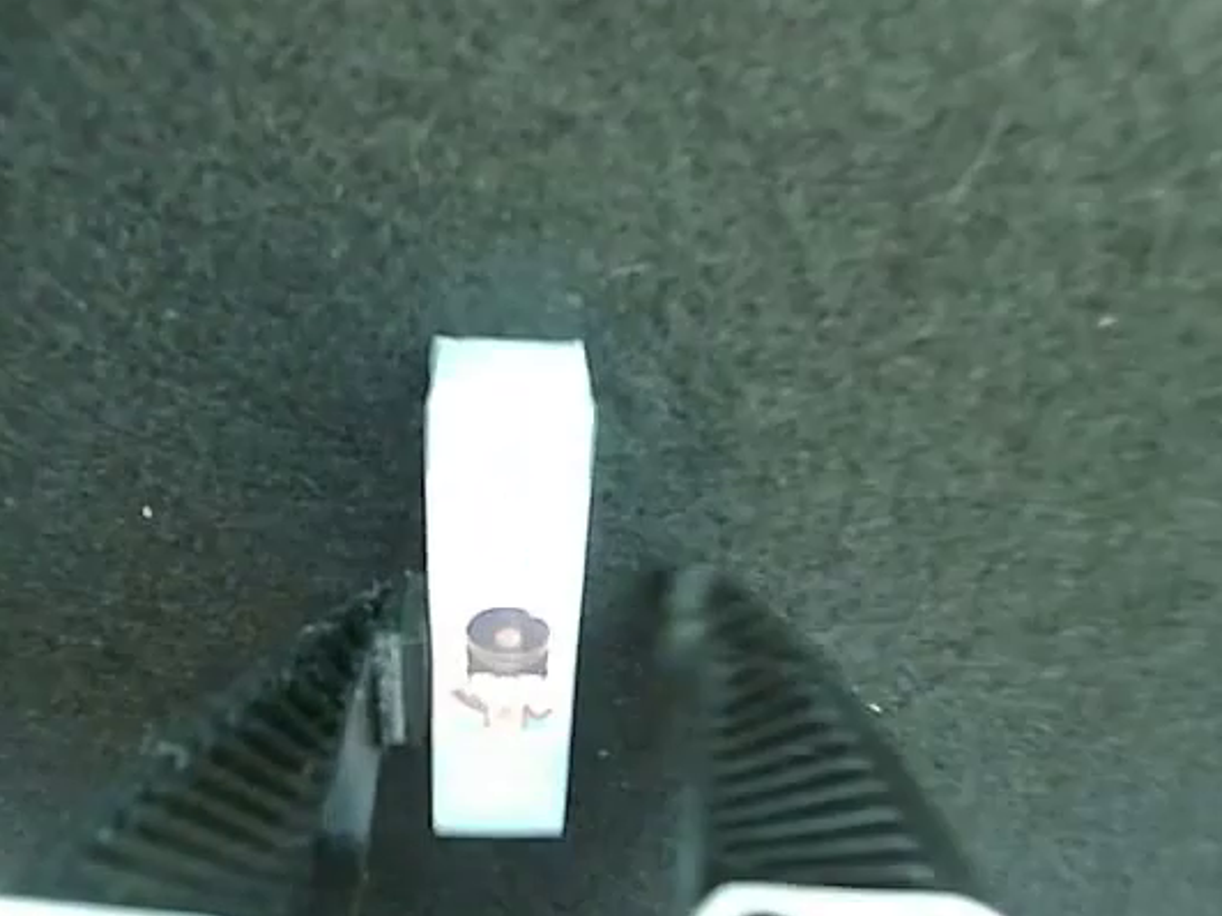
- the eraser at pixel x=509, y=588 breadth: 1.7 centimetres.
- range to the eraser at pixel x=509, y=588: 11.0 centimetres.
